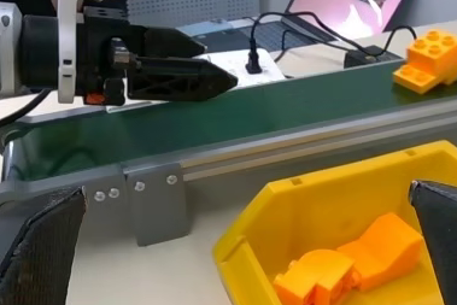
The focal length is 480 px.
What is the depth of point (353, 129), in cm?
37.5
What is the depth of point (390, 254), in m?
0.315
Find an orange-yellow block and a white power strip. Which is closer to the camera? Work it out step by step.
Orange-yellow block: pixel (441, 57), depth ≈ 39.3 cm
White power strip: pixel (233, 60), depth ≈ 63.9 cm
Depths: 39.3 < 63.9
Answer: orange-yellow block
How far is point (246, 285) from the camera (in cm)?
28.6
